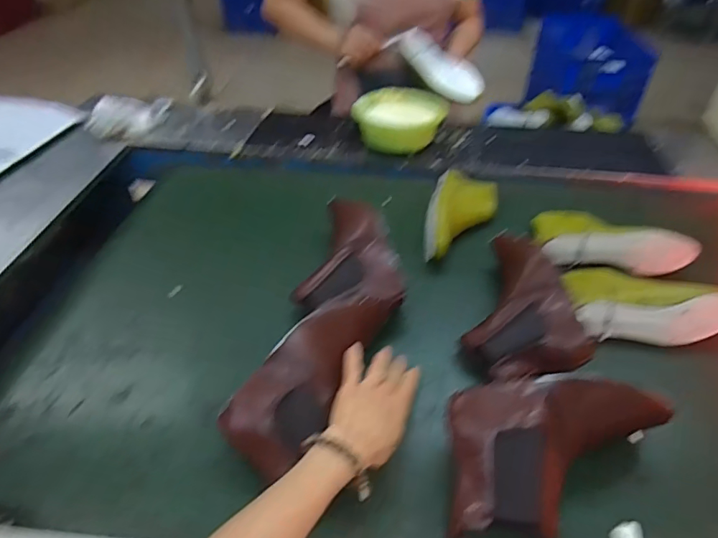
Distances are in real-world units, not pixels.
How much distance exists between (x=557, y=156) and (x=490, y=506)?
0.785m

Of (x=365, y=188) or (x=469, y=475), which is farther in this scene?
(x=365, y=188)

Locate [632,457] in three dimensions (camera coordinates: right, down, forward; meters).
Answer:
(0.339, 0.233, 0.582)

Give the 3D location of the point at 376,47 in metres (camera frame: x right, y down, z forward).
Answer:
(0.043, -0.514, 1.124)

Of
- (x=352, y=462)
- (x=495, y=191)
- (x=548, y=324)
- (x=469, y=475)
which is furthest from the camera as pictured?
(x=495, y=191)

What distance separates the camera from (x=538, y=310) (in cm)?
62.5

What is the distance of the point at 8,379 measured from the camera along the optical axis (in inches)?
28.09

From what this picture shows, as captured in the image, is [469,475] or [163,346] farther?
[163,346]

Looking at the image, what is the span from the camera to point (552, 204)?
2.992 feet

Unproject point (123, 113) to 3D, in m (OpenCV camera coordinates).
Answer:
(-0.499, -0.332, 1.073)

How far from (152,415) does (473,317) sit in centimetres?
46.5

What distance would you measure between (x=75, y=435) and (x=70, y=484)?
0.197ft

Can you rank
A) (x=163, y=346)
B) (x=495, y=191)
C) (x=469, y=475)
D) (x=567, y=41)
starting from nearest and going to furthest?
1. (x=469, y=475)
2. (x=163, y=346)
3. (x=495, y=191)
4. (x=567, y=41)

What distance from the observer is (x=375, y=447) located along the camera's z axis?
48.0 cm

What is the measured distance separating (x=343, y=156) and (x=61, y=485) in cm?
73.8

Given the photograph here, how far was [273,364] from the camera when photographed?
1.843 feet

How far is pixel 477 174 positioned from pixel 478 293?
31.0cm

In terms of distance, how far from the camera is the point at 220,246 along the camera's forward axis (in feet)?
2.788

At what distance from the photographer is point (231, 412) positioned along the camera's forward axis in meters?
0.574

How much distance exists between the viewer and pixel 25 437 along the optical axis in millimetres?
621

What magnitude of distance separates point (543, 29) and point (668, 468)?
92.70 inches

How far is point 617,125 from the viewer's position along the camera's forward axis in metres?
1.429

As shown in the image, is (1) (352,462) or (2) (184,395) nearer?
(1) (352,462)
